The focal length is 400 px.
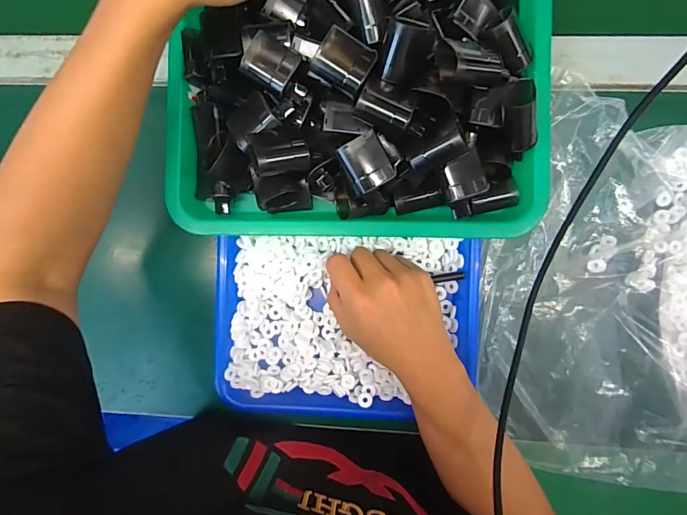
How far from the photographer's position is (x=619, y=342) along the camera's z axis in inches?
14.13

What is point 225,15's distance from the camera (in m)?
0.342

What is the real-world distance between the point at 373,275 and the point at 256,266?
0.431 ft

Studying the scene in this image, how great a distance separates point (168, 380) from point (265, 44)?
0.345m

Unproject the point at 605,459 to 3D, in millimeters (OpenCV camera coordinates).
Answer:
(248, 191, 378)

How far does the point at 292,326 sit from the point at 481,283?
187 mm

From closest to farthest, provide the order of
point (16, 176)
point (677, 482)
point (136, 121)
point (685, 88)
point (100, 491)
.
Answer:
point (100, 491) → point (16, 176) → point (136, 121) → point (677, 482) → point (685, 88)

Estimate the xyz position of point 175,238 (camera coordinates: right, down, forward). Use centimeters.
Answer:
(-18.1, -2.0, 43.0)

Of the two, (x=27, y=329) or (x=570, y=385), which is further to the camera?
(x=570, y=385)

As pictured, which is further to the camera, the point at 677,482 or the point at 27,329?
the point at 677,482

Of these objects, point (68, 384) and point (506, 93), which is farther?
point (506, 93)

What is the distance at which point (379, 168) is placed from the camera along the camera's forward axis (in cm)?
31.1

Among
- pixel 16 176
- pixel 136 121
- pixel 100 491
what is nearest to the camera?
pixel 100 491

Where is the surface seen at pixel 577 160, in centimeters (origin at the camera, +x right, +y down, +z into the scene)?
(21.4, -8.9, 36.5)

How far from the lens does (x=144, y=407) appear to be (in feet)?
1.384

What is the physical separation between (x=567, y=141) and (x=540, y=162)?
0.057 m

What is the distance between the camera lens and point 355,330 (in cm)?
33.1

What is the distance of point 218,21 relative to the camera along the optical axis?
0.342 m

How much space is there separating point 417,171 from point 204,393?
0.331 metres

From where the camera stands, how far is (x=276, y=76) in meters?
0.315

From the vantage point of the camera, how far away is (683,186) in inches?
14.72

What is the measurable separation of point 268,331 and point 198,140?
19.5 cm

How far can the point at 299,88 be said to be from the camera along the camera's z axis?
0.322 meters
